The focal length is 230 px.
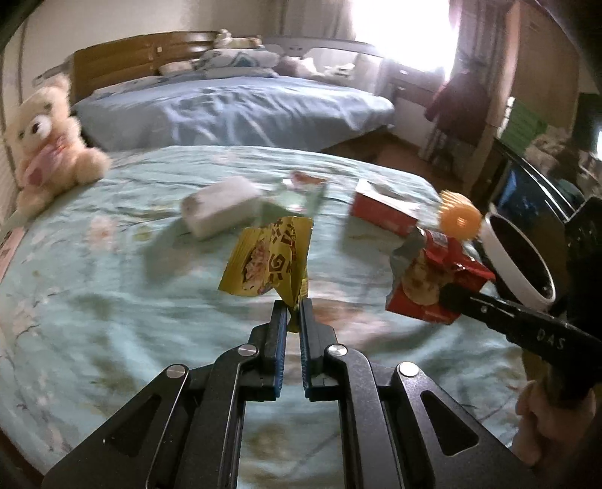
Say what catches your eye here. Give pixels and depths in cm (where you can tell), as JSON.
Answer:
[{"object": "crumpled yellow snack wrapper", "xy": [269, 261], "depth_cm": 11.7}, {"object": "white packet", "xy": [222, 207], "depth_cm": 21.6}, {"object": "teddy bear", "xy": [45, 139]}, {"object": "red wrapper", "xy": [432, 286], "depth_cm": 13.9}, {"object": "white-rimmed bin", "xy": [519, 263]}, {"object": "teal floral bedspread", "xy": [113, 301], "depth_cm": 15.3}]

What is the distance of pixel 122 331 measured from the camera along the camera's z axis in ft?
0.454

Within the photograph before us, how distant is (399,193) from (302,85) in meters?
1.267

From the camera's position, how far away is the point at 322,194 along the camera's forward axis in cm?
27.2

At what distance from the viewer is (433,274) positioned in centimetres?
13.7

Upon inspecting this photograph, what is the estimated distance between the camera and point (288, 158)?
0.367 metres

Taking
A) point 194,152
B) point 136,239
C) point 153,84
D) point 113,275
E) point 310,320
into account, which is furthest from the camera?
point 153,84

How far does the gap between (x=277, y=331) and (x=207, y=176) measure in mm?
274

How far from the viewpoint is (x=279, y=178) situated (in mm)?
320

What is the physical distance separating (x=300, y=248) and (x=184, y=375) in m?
0.082

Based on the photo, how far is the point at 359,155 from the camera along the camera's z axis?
1.350 m

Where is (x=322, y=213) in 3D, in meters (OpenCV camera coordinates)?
(0.038, -0.041, 0.274)

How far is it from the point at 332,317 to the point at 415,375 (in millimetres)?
119

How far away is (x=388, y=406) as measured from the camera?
0.200 feet

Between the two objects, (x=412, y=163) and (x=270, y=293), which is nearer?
(x=270, y=293)

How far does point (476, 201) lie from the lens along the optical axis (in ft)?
3.483

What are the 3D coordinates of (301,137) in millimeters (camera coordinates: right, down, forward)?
(36, -357, 694)

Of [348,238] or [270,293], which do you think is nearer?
[270,293]
